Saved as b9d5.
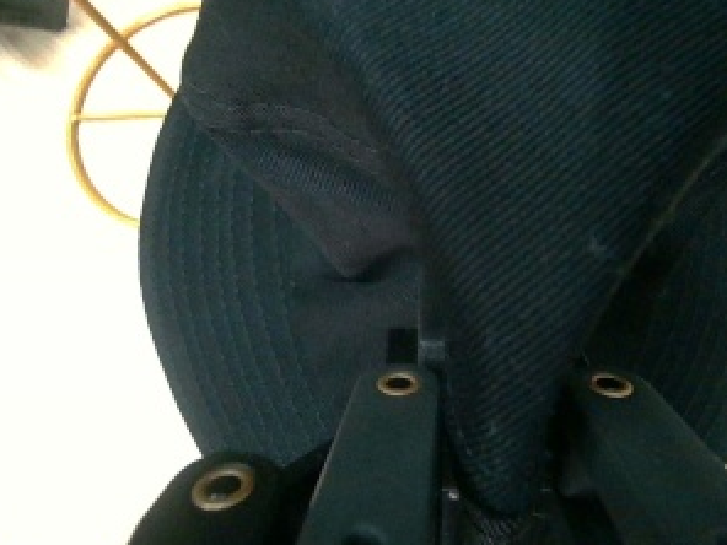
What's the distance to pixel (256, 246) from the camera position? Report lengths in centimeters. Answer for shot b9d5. approximately 16.3 centimetres
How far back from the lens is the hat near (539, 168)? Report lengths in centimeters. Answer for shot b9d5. approximately 6.8 centimetres
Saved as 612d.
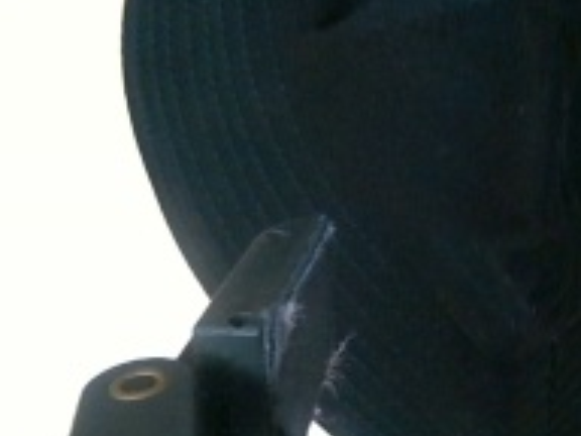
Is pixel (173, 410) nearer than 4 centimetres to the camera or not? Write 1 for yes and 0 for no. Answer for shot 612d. 0
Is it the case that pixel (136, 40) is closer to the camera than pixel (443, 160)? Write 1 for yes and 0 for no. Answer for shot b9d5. 0
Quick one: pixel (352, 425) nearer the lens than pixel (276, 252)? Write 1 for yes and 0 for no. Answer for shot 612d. 0
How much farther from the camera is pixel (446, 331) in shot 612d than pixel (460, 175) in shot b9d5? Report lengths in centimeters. 11.0 centimetres
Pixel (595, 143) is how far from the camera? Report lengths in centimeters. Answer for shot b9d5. approximately 6.6 centimetres
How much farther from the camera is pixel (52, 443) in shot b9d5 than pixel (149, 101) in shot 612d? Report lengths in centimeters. 9.3 centimetres
